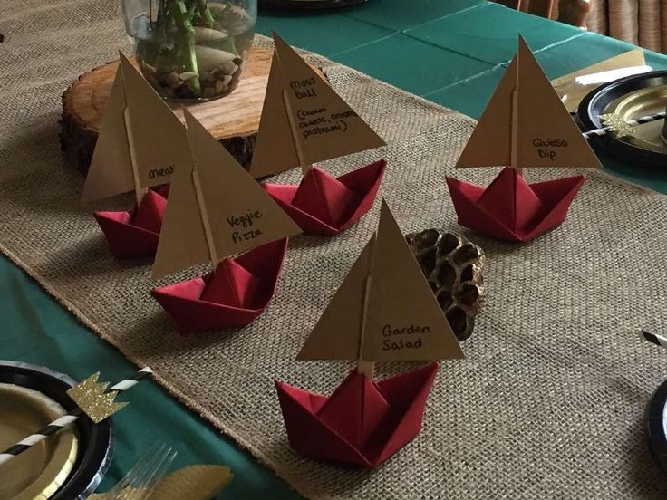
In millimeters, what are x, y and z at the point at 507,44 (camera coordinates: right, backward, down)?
(295, -1457, -349)

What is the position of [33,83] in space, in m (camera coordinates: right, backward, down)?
(-0.48, -1.36, -0.26)

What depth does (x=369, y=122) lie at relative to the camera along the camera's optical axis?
4.02 ft

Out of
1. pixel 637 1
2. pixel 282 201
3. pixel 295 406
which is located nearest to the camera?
pixel 295 406

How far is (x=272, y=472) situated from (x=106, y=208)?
50 cm

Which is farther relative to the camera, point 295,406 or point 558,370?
point 558,370

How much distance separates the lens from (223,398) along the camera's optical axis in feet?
2.42

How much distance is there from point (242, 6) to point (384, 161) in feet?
1.22

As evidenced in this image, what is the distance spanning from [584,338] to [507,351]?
0.25 feet

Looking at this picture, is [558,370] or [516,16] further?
[516,16]

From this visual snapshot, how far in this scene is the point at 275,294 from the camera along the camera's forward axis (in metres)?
0.88

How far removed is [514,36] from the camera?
58.6 inches

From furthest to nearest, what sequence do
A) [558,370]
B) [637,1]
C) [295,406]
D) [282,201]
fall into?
[637,1], [282,201], [558,370], [295,406]

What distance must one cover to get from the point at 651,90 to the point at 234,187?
28.3 inches

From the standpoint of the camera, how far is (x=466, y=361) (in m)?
0.78

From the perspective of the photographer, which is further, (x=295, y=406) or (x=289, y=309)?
(x=289, y=309)

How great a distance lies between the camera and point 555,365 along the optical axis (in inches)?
30.4

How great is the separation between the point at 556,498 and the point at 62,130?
0.80 meters

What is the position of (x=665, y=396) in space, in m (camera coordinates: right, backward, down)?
(0.27, -0.70, 0.12)

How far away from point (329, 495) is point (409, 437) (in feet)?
0.27

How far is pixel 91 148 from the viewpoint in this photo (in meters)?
1.07

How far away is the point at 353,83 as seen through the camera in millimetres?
1333

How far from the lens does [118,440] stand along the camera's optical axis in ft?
2.27
